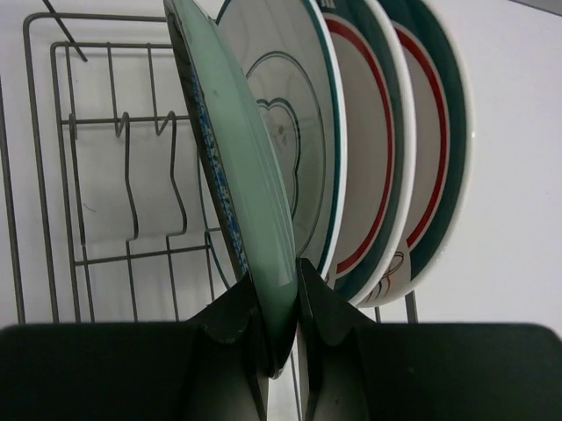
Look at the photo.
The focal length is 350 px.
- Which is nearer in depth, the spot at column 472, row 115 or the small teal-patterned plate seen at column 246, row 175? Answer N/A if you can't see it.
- The small teal-patterned plate seen at column 246, row 175.
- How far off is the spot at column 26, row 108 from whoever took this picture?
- 27.4 cm.
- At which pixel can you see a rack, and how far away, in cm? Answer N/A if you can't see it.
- column 132, row 197, 29.2 cm
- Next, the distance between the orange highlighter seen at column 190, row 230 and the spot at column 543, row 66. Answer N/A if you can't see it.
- N/A
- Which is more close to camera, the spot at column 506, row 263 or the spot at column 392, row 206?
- The spot at column 392, row 206.
